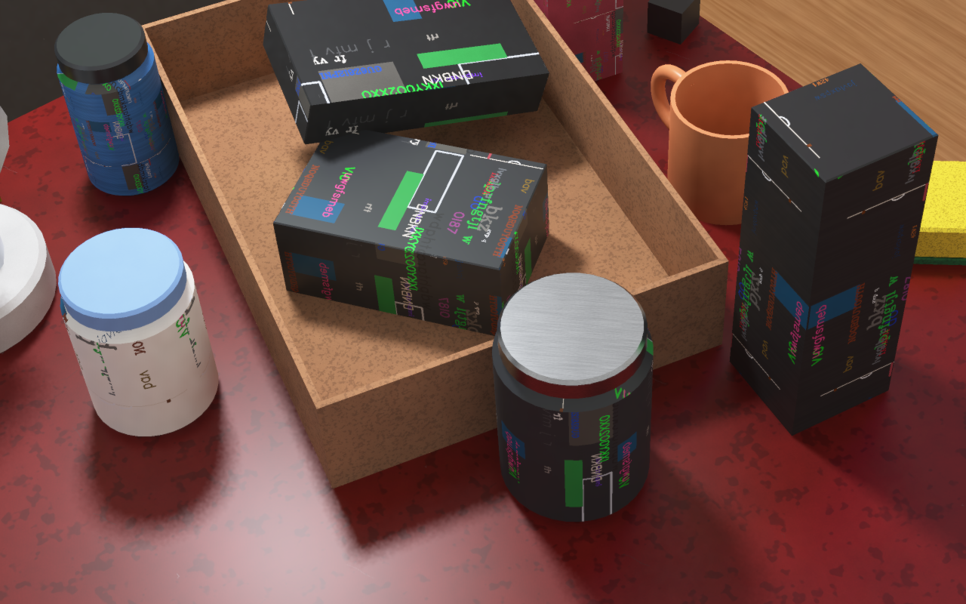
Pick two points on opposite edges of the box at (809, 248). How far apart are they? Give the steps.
True span ≈ 9.7 cm
Opposite edges: (739, 242), (914, 257)
Span in pixels = √((914 − 739)² + (257 − 242)²) = 176 px
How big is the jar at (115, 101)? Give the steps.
True span ≈ 12.6 cm
Opposite edges: (91, 15), (142, 193)
Span in pixels = √((142 − 91)² + (193 − 15)²) = 185 px
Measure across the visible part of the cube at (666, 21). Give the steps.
True span ≈ 3.8 cm
Opposite edges: (648, 21), (698, 22)
Span in pixels = √((698 − 648)² + (22 − 21)²) = 50 px
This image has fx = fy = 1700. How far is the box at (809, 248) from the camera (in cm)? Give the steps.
Distance = focal length × true span / span in pixels = 1700 × 9.7 / 176 = 93.7 cm
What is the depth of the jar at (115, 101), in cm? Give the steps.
Distance = focal length × true span / span in pixels = 1700 × 12.6 / 185 = 115.8 cm
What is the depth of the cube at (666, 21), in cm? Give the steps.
Distance = focal length × true span / span in pixels = 1700 × 3.8 / 50 = 129.2 cm
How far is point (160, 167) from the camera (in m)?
1.169
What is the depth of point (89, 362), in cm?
98.8
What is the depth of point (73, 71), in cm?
109.9
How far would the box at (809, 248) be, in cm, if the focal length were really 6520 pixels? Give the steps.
Distance = focal length × true span / span in pixels = 6520 × 9.7 / 176 = 359.3 cm
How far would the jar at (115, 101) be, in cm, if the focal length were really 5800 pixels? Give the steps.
Distance = focal length × true span / span in pixels = 5800 × 12.6 / 185 = 395.0 cm
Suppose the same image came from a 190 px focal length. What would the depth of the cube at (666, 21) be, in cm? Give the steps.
Distance = focal length × true span / span in pixels = 190 × 3.8 / 50 = 14.4 cm
